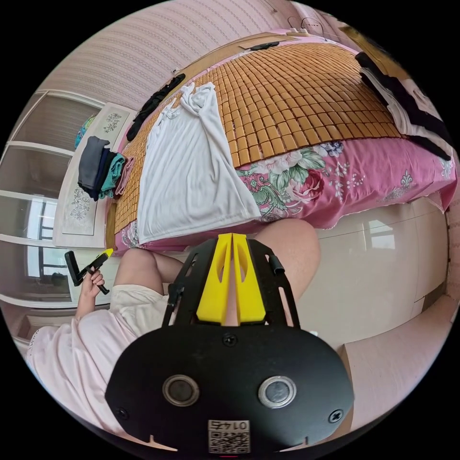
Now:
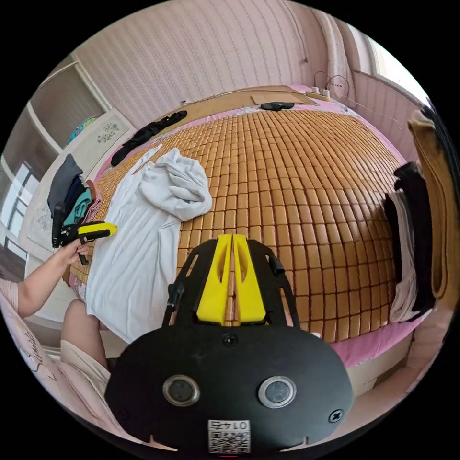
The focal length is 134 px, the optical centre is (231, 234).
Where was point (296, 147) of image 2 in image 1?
[289, 62]
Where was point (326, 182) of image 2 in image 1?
[315, 73]
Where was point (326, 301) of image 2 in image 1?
[342, 117]
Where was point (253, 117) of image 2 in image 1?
[248, 57]
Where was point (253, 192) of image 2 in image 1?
[267, 85]
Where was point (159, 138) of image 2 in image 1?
[169, 99]
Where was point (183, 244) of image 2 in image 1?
[227, 121]
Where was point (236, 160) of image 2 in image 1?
[247, 78]
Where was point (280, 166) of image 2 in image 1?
[281, 72]
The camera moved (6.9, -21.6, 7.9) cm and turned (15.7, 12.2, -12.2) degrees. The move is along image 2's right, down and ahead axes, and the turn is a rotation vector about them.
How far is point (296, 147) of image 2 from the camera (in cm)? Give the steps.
Same point in image 1: (289, 62)
Lens distortion: too large to triangulate
Depth: about 28.7 cm
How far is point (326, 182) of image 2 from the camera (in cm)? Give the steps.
Same point in image 1: (315, 73)
Lens distortion: too large to triangulate
Depth: about 22.3 cm
